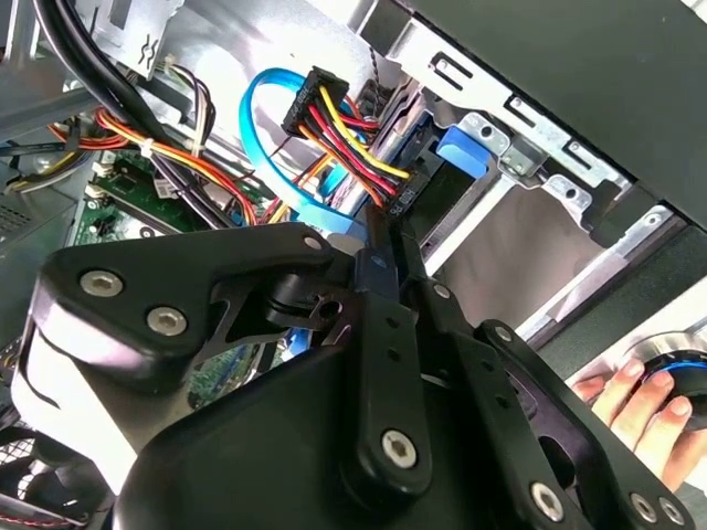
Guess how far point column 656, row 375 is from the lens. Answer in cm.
34.1 centimeters.

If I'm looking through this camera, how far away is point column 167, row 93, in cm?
29.0 centimeters.

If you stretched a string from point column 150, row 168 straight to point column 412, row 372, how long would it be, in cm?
28.7 centimeters.

